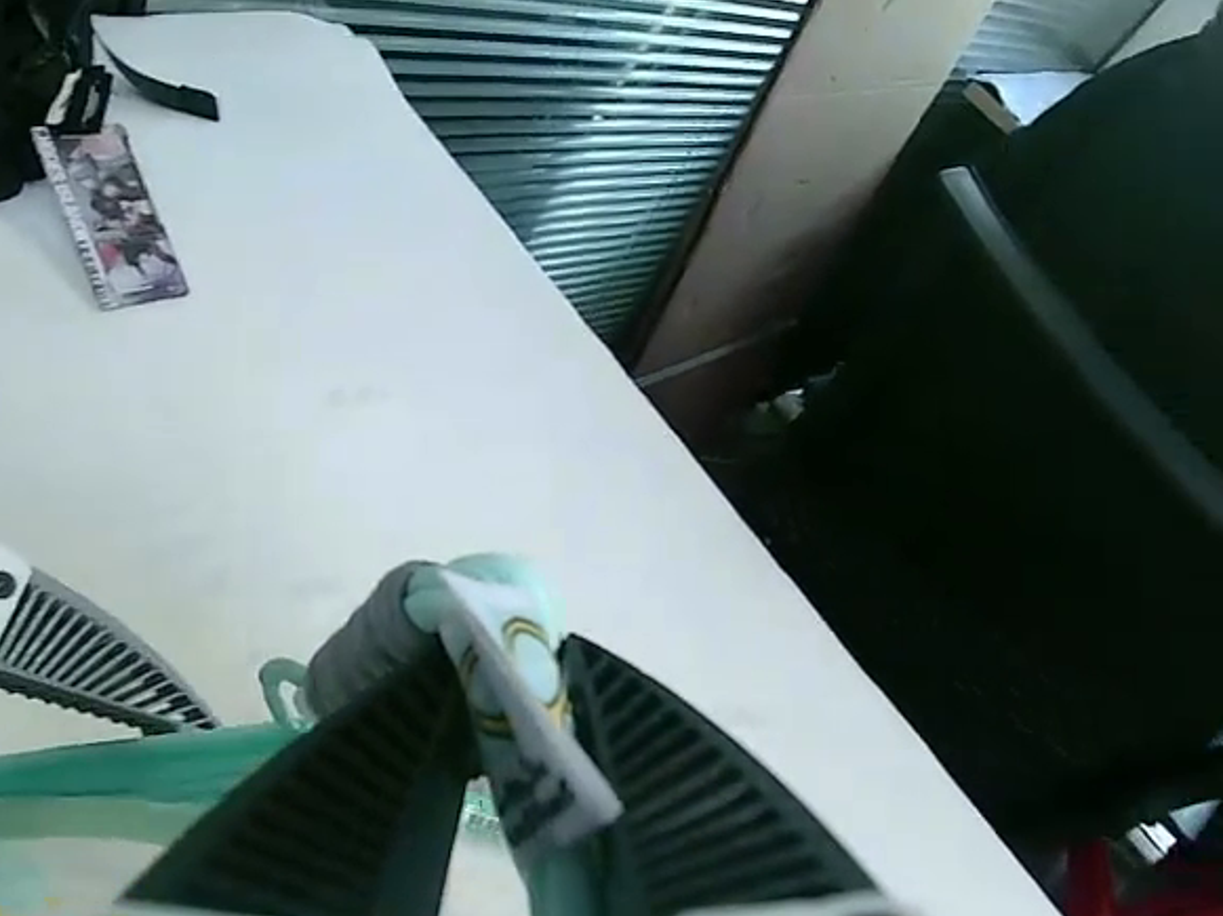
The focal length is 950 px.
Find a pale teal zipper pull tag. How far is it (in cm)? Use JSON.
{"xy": [506, 687], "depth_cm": 11.2}
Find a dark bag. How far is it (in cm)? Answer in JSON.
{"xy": [24, 55], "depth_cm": 45.9}
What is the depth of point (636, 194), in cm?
113.0
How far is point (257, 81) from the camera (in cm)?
65.1
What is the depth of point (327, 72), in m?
0.69
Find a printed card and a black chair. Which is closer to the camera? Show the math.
Printed card: at (112, 213), depth ~ 50.1 cm
Black chair: at (1055, 415), depth ~ 55.8 cm
Compare the depths: 50.1 < 55.8
Closer: printed card
